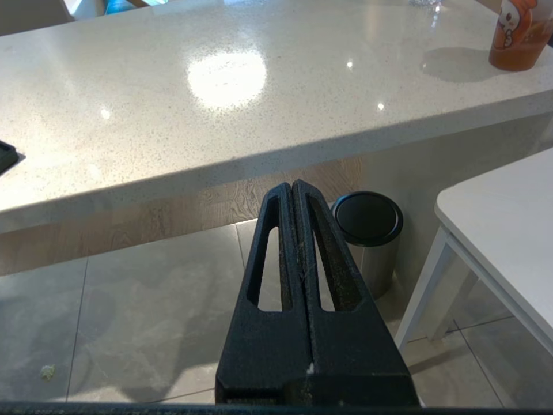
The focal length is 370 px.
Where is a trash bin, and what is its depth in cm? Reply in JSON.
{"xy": [367, 214], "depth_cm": 104.4}
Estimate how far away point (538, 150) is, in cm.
56.9
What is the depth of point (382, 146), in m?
0.485
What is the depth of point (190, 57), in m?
0.651
